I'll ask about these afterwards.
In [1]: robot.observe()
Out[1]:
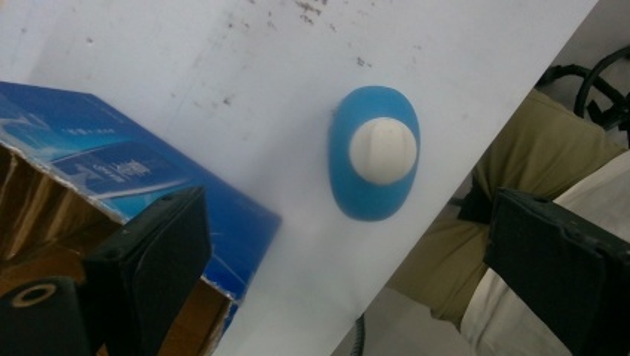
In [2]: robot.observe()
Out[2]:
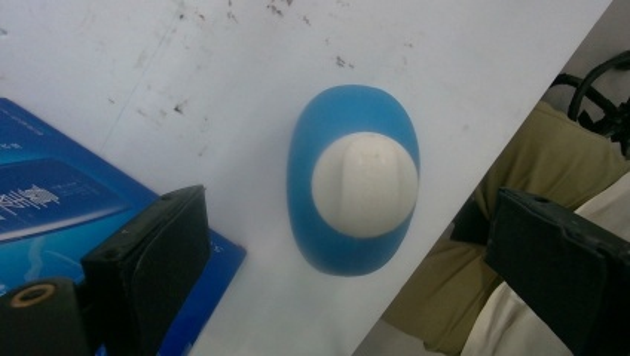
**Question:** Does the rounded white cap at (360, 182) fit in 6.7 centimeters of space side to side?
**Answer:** Yes

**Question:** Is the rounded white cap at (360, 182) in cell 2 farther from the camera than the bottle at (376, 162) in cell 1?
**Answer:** No

